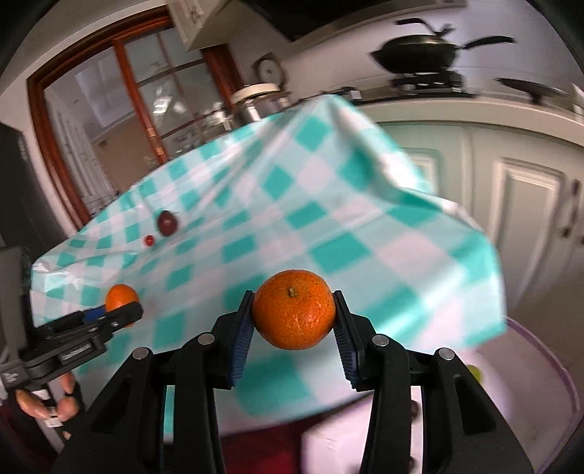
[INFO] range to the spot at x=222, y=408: 14 cm
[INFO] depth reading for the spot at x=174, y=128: 141 cm
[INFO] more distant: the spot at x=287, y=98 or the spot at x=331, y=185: The spot at x=287, y=98
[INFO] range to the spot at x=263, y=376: 15 cm
